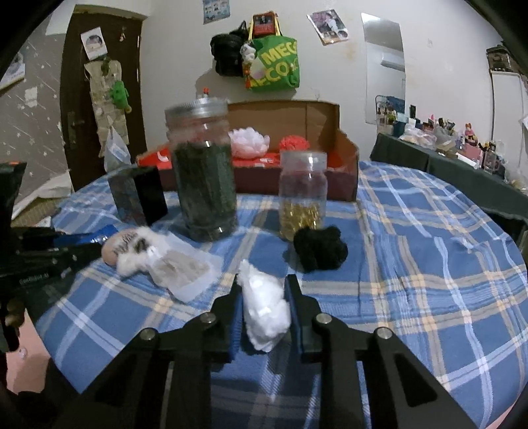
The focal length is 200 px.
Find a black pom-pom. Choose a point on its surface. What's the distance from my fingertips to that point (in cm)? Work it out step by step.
Where the fingertips would meet: pixel (266, 284), depth: about 12.9 cm
Black pom-pom: pixel (321, 249), depth: about 14.3 cm
Forward = object depth - fingertip depth = 14.3 - 12.9 = 1.4 cm
Right of the fingertips: about 4.1 cm
Down from the fingertips: about -2.2 cm
Total distance = sqrt(forward^2 + right^2 + down^2) = sqrt(1.4^2 + 4.1^2 + (-2.2)^2) = 4.9 cm
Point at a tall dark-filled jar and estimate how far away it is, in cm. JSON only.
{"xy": [197, 125], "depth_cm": 13.4}
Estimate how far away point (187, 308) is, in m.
0.124
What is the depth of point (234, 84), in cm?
111.0
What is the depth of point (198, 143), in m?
0.143
